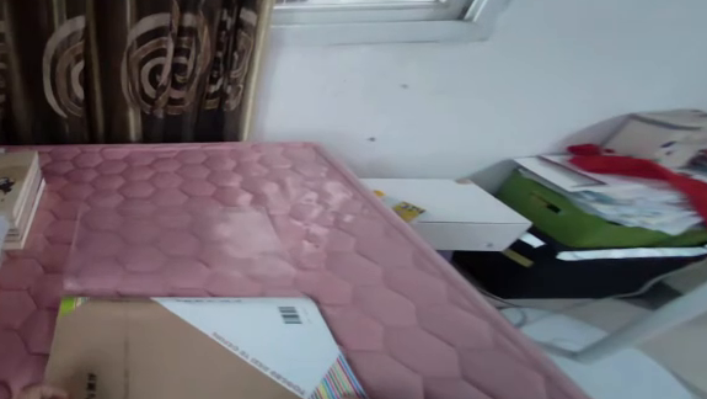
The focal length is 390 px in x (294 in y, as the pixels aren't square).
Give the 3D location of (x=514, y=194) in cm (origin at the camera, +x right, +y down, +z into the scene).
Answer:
(42.5, -3.2, 164.8)

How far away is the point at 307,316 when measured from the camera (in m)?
0.506

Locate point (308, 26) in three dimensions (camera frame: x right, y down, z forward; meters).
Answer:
(-0.071, -0.514, 0.933)

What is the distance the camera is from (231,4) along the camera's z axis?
65.3cm

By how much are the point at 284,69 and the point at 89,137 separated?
0.514m

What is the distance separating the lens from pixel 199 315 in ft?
1.485

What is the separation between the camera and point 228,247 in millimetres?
577

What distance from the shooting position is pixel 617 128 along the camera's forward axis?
65.31 inches

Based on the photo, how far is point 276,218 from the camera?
0.672 m

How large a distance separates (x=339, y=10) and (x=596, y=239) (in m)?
1.083

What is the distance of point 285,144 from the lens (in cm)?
90.5

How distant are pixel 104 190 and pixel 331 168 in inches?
17.51

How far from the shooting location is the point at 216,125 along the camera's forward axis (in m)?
0.854

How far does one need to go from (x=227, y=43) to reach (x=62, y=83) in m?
0.333

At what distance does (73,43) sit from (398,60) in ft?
2.577

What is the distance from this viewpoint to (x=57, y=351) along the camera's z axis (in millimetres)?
341

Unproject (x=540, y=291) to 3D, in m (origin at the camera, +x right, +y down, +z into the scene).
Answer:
(0.472, 0.351, 1.684)

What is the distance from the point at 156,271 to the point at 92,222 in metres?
0.157
